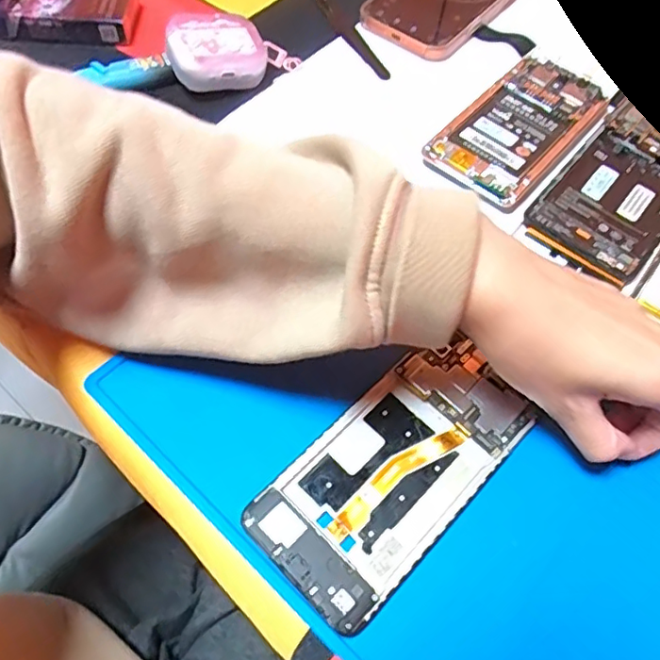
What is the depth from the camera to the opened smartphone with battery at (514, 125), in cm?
38.6
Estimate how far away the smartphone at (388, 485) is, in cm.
27.1
